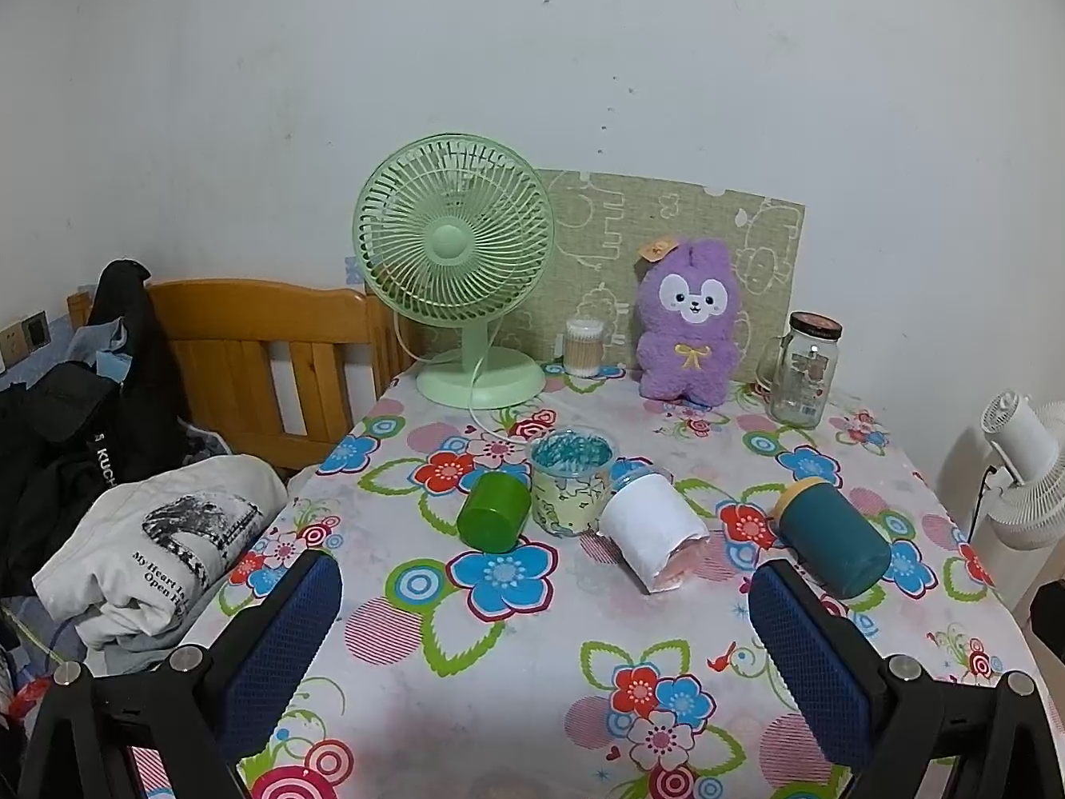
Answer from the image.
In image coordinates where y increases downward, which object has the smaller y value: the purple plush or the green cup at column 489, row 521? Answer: the purple plush
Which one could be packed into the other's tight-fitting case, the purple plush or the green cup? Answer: the green cup
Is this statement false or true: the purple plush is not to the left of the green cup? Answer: true
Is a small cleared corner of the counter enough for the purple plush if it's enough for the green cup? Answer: no
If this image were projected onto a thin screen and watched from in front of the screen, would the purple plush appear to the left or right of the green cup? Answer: right
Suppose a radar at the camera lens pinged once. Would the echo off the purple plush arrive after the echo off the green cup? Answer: yes
